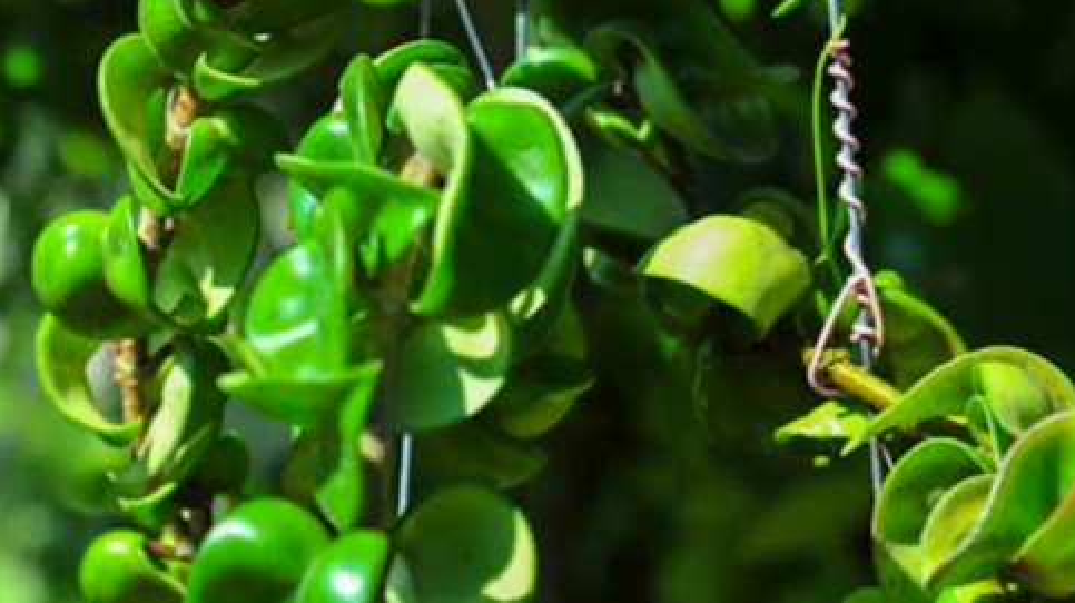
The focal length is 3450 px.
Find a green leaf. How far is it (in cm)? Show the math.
Pixel: (969, 386)
Opposite edges: (846, 448), (1062, 372)
Span in pixels = √((1062 − 846)² + (448 − 372)²) = 229 px
True span ≈ 5.1 cm
Distance = focal length × true span ÷ span in pixels = 3450 × 5.1 ÷ 229 = 76.8 cm
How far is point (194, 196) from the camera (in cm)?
80.7
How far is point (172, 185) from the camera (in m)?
0.821
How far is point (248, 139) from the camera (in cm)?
81.2
